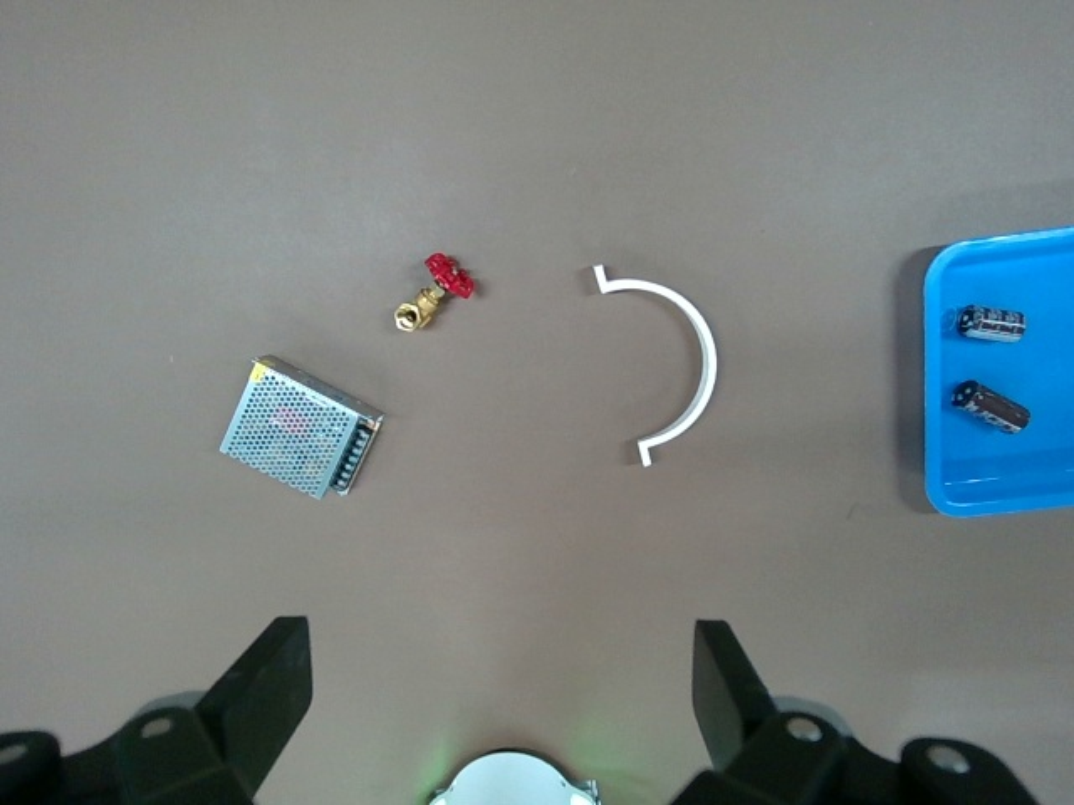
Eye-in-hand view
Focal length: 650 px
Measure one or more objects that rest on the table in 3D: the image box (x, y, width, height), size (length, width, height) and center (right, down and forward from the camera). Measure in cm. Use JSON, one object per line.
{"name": "brass valve", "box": [394, 253, 79, 79], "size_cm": [7.8, 4.5, 4.4], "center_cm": [-10.0, -10.1, 60.8]}
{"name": "metal power supply", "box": [220, 356, 164, 142], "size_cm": [12.9, 11.0, 3.6], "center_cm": [-22.7, 2.6, 64.1]}

